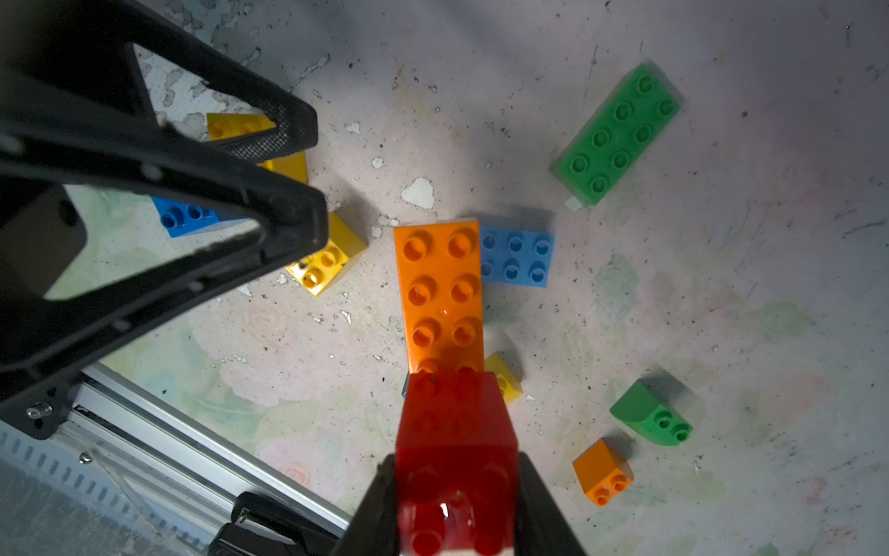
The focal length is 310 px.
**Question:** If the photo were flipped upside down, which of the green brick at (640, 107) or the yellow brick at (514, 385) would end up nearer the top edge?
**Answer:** The yellow brick

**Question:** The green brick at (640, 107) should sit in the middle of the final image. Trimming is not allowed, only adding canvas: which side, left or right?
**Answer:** Right

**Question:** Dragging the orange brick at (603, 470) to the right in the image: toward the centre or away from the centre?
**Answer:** Away from the centre

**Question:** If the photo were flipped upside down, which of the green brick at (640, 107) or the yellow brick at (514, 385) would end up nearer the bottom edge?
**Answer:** The green brick

